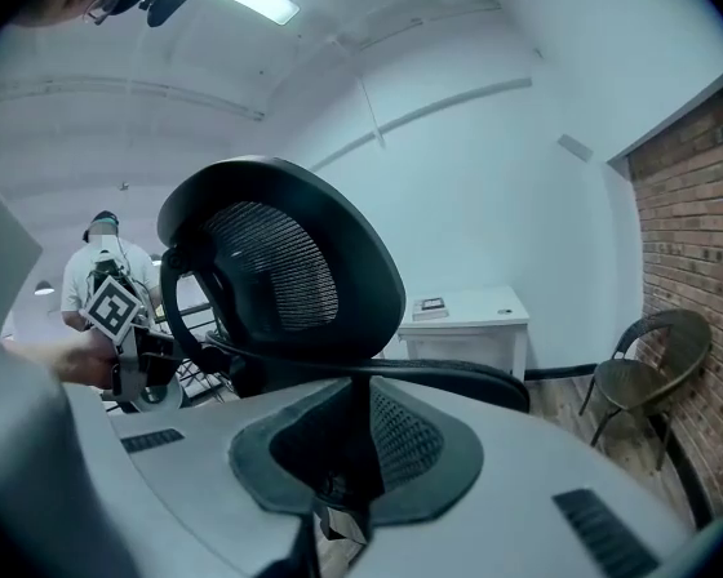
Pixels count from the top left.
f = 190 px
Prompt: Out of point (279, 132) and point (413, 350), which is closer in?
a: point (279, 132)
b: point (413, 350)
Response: b

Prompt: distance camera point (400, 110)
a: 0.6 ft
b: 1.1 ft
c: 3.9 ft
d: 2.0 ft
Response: c

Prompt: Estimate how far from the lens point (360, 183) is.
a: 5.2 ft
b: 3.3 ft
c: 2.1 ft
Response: a

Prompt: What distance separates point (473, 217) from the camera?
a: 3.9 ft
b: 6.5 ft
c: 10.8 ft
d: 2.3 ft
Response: a

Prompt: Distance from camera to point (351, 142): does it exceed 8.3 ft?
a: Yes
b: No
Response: b

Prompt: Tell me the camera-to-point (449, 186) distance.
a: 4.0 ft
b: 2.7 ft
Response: a

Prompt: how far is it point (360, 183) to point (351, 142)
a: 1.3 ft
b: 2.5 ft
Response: a

